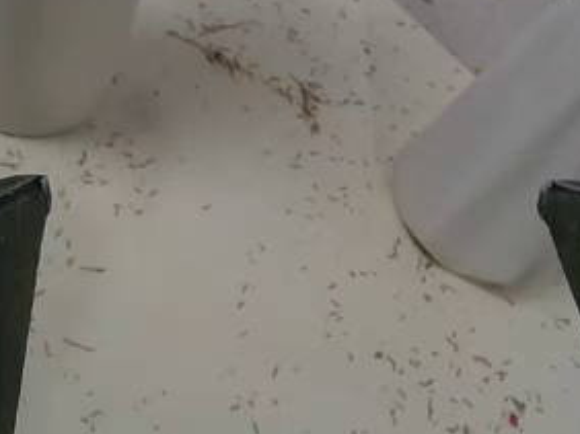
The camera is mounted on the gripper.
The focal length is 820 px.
### At what distance from the camera does the spot at [177, 369] appear? Reply in plain English.
From where the picture was taken, the spot at [177, 369] is about 28.0 centimeters away.

### At what distance from the camera does the spot at [272, 389] appear? Reply in plain English.
From where the picture was taken, the spot at [272, 389] is about 29.1 centimeters away.

### At what distance from the camera does the spot at [307, 315] appear? Reply in plain English.
From where the picture was taken, the spot at [307, 315] is about 31.6 centimeters away.

### At what distance from the camera does the spot at [340, 23] appear? Reply in plain English.
From where the picture was taken, the spot at [340, 23] is about 43.8 centimeters away.

### At what distance from the camera does the spot at [13, 105] appear? Reply in plain English.
From where the picture was taken, the spot at [13, 105] is about 29.4 centimeters away.

### At what distance from the camera does the spot at [447, 196] appear? Reply in plain English.
From where the picture was taken, the spot at [447, 196] is about 33.9 centimeters away.

### Can you tell how far the spot at [48, 412] is from the camera? Reply in plain English.
The depth of the spot at [48, 412] is 25.4 centimeters.

